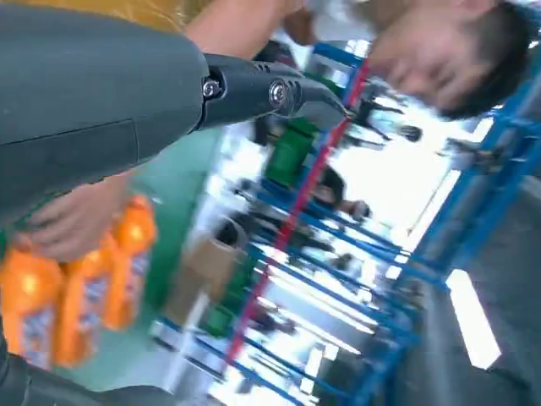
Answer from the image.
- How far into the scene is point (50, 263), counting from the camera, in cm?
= 41.9
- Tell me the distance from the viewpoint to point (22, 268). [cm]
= 39.4
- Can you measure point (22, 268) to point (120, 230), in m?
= 0.180
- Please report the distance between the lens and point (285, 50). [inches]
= 36.8
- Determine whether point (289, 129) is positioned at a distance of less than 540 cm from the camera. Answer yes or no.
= yes
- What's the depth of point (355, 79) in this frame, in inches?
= 91.1
